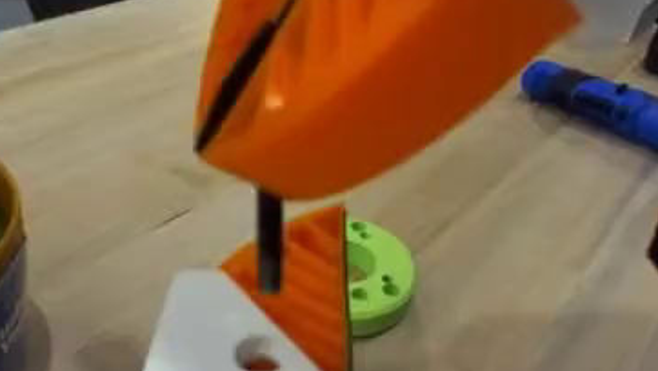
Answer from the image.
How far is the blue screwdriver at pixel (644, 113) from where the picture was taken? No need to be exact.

0.55 m.

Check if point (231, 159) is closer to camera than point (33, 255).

Yes.

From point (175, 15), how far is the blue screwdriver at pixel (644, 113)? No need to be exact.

0.46 m.

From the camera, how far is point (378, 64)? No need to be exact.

0.08 m.

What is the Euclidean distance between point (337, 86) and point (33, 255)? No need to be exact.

0.35 m.

